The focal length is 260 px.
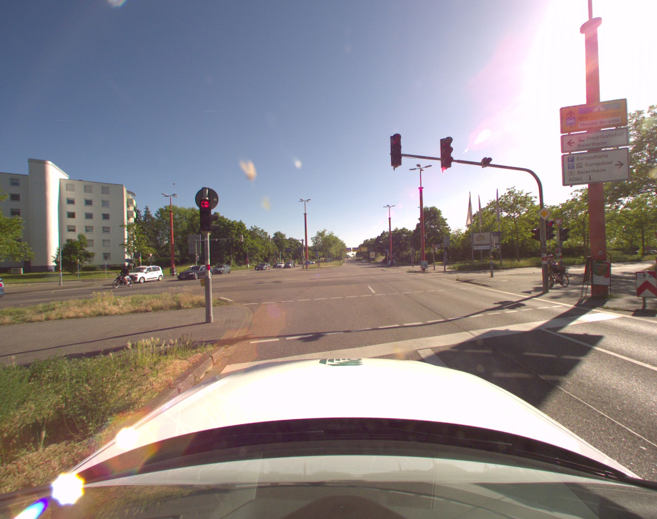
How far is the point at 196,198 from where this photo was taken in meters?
7.12

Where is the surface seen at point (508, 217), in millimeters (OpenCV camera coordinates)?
(24614, -5566, 34755)

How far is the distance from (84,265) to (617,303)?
75668 millimetres

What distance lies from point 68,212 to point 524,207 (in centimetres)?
8134

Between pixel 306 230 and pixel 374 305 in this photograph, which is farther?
pixel 306 230

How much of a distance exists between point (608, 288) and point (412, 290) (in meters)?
8.85

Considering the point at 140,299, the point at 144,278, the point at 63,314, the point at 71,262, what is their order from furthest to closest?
the point at 71,262, the point at 144,278, the point at 140,299, the point at 63,314

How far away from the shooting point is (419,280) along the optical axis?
59.6 feet

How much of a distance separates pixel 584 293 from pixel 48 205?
74512mm

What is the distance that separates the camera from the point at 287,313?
7.86m

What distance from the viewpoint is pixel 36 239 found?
49223mm

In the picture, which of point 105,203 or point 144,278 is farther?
point 105,203

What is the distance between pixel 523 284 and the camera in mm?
13949

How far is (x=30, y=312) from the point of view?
29.0 ft

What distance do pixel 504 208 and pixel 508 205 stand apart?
0.64 m

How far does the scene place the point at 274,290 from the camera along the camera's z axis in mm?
14246

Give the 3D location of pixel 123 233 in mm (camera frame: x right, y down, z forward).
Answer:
(-44551, -5634, 58503)

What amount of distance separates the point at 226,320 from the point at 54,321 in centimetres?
548

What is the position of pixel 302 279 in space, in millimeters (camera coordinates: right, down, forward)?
(-2069, 1637, 21171)

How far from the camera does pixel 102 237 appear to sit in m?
56.8

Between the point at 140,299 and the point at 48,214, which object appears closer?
the point at 140,299

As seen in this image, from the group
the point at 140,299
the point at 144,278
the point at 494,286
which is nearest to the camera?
the point at 140,299

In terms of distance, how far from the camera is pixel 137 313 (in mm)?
8733
